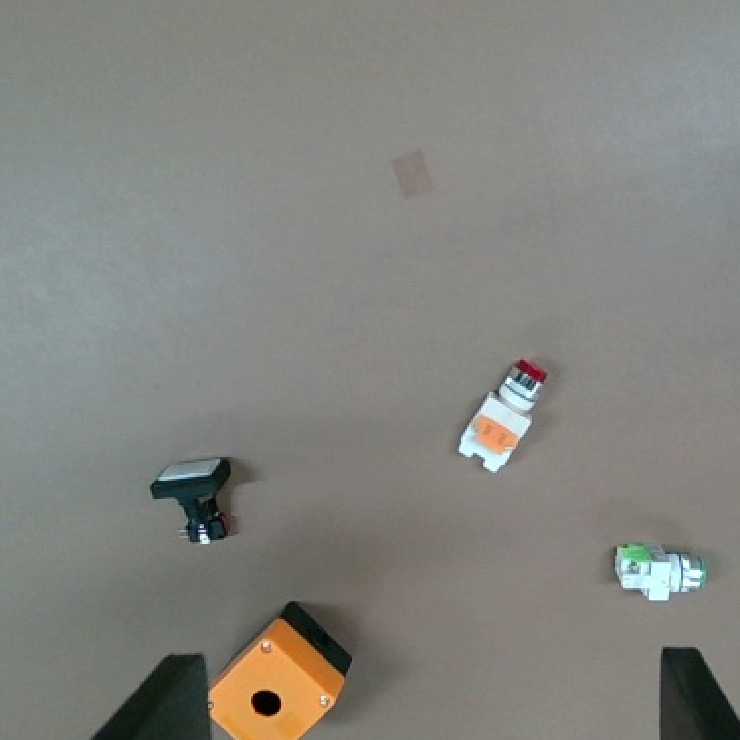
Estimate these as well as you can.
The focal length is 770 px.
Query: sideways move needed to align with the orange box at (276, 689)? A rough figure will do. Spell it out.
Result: Left: fourteen centimetres
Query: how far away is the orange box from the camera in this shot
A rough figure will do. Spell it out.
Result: Fifty-six centimetres
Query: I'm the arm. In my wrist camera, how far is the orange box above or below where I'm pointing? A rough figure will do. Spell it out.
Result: Down: twenty centimetres
